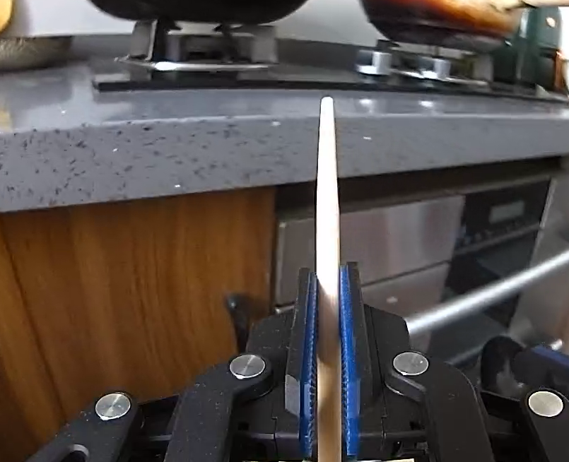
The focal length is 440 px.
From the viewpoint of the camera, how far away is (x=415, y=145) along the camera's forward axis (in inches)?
12.16

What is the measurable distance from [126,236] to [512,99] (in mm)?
459

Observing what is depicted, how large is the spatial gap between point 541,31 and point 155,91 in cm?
102.0

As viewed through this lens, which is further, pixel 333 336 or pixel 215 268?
pixel 215 268

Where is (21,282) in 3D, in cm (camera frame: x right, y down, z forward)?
(-17.1, 3.9, 24.6)

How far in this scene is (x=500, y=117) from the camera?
34.5cm

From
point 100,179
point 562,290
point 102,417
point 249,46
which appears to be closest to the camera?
point 102,417

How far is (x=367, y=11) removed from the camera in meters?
0.664

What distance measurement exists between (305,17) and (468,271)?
64.0 cm

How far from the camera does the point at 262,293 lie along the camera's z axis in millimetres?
338

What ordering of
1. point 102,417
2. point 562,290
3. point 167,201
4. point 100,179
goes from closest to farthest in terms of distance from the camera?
1. point 102,417
2. point 100,179
3. point 167,201
4. point 562,290

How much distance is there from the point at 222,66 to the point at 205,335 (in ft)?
0.918

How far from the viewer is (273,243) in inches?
12.89

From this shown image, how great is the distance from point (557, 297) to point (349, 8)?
0.737 metres

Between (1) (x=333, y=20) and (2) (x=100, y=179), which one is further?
(1) (x=333, y=20)

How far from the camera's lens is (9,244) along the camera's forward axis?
0.763ft

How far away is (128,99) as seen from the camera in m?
0.265

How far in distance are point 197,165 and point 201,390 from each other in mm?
179

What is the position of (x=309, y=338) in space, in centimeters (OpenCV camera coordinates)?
(0.5, 2.3, 9.3)

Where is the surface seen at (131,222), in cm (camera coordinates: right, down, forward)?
(-9.8, -0.4, 26.5)

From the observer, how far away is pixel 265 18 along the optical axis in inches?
18.70

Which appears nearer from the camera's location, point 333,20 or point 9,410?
point 9,410

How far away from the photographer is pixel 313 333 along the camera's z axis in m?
0.095
